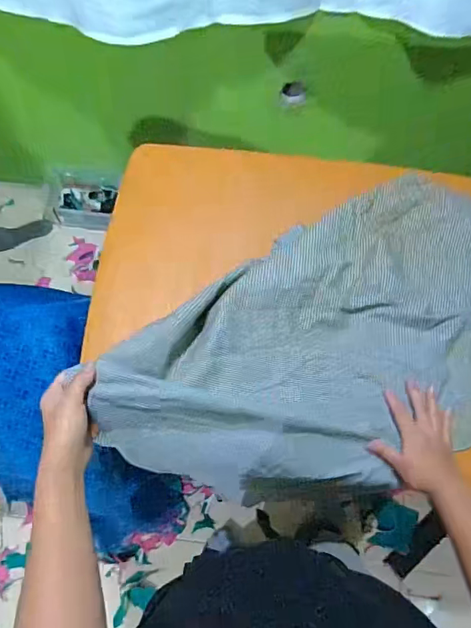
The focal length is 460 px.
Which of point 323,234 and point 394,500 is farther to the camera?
point 394,500

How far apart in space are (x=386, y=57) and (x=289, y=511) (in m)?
1.218

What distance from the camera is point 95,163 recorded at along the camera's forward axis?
153.1 cm

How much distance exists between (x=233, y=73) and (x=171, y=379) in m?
1.191

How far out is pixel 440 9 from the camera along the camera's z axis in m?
0.979

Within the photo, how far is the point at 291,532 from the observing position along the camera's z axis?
1.157 meters

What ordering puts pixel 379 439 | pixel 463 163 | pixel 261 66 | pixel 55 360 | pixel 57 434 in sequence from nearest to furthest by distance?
pixel 57 434
pixel 379 439
pixel 55 360
pixel 463 163
pixel 261 66

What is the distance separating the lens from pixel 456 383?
2.009ft

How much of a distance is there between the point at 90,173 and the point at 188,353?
1.131 metres

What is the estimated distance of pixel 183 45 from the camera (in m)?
1.445

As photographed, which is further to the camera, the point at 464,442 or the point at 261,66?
the point at 261,66

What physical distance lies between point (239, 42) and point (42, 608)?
1.470 metres

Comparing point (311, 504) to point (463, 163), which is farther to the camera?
point (463, 163)

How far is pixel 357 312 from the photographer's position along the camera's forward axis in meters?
0.644

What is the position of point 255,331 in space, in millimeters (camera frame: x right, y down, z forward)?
(27, 31, 616)

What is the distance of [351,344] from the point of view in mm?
631

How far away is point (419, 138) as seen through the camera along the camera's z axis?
1.377 meters

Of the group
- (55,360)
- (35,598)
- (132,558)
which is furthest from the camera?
(132,558)

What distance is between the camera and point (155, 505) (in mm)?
1176

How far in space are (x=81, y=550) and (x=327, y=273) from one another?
0.459m

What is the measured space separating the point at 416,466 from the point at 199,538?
2.800 ft

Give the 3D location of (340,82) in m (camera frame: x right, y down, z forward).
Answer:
(0.295, -0.618, 1.431)

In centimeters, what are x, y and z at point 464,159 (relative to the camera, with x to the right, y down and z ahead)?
(60.5, -38.4, 130.3)
